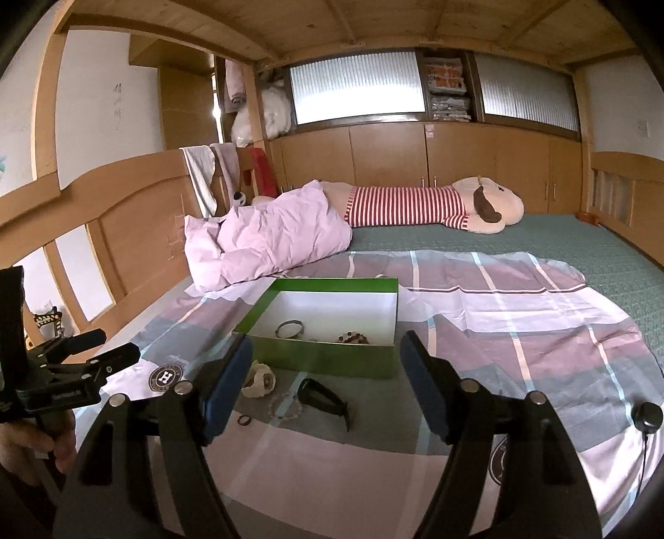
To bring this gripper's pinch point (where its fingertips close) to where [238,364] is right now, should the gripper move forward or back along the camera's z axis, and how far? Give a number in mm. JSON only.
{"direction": "back", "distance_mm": 33}

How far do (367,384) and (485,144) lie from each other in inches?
49.72

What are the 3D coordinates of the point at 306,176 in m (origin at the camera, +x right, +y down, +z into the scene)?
(-0.117, -0.507, 1.306)

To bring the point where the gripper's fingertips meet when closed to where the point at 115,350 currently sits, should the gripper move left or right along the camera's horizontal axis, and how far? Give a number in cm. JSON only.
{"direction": "left", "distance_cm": 16.9}

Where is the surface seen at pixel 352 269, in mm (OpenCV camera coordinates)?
(71, -3, 736)

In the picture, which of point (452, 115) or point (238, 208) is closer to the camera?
point (238, 208)

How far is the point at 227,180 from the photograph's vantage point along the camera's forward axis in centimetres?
94.4

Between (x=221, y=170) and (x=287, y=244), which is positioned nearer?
(x=287, y=244)

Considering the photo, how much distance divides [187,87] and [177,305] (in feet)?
7.995

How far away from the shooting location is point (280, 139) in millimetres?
1246

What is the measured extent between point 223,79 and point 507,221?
1.707 metres

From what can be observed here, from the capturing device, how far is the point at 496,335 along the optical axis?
390 mm

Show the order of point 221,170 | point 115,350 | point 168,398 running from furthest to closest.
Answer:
point 221,170, point 115,350, point 168,398

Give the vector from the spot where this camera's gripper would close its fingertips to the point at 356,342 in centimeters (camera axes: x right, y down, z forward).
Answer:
(4.9, 9.3, 31.8)

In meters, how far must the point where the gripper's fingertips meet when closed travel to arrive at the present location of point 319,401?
0.249

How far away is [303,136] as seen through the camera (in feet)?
3.980

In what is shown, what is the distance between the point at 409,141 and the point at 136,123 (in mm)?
2050

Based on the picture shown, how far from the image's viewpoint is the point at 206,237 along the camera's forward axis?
740 mm

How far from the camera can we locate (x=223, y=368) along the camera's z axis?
0.285 feet

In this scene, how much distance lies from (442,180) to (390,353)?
109.7 centimetres

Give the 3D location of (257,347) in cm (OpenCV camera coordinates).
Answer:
(-11.8, 12.9, 40.4)

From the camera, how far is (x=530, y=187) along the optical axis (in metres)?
1.001

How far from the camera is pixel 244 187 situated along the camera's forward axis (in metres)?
1.113

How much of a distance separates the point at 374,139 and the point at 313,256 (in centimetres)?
75.6

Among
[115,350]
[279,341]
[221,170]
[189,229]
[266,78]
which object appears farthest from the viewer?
[266,78]

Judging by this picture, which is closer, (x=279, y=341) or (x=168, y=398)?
(x=168, y=398)

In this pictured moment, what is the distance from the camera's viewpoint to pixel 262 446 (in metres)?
0.276
